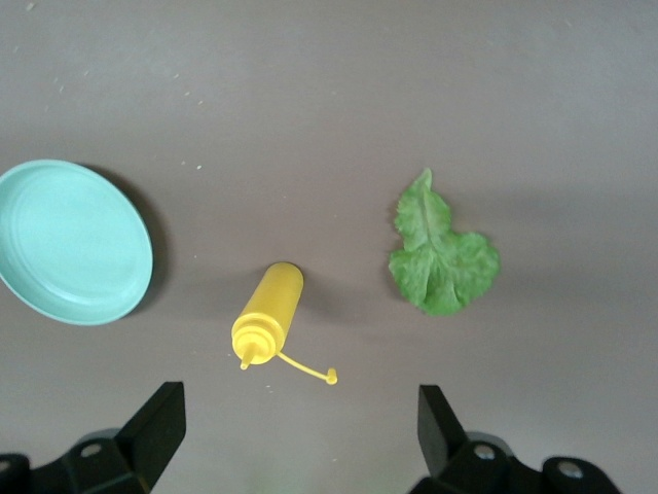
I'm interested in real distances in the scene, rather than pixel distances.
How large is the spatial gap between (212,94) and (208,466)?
0.517 m

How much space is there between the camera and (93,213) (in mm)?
461

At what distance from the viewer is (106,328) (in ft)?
1.700

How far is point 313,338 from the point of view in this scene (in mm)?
505

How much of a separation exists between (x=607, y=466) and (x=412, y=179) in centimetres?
48.9

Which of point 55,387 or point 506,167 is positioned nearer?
point 506,167

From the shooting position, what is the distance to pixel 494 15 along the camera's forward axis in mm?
382

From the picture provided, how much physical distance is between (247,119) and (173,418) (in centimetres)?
34.8

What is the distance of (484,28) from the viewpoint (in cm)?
38.6

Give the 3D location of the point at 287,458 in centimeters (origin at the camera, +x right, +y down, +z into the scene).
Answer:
(-6.4, 30.3, 57.2)

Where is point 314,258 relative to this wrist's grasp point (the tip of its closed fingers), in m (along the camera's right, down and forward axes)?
(-0.010, -0.048, 0.307)

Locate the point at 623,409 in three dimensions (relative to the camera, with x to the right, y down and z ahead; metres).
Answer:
(0.381, 0.209, 0.514)

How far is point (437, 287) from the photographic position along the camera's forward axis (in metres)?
0.460

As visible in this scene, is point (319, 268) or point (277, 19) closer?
point (277, 19)

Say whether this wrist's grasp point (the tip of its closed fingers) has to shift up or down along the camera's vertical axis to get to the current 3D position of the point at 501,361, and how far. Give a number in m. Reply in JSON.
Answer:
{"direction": "down", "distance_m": 0.084}

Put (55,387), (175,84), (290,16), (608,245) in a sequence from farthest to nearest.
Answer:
1. (55,387)
2. (608,245)
3. (175,84)
4. (290,16)

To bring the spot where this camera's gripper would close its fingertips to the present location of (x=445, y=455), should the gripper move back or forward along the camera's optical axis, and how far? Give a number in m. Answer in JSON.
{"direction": "back", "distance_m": 0.051}

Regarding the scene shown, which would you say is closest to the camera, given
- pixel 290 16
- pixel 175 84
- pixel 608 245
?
pixel 290 16

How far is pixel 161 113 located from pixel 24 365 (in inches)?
16.07

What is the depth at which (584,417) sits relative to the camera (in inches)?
20.52

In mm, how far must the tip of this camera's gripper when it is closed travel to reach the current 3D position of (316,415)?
416

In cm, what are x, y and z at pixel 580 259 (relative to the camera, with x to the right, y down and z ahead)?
(28.6, 1.3, 45.4)

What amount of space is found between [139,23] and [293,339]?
0.389m

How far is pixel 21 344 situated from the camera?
53.3 centimetres

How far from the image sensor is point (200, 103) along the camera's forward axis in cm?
42.1

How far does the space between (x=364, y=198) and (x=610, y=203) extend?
0.269 m

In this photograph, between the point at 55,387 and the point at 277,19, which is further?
the point at 55,387
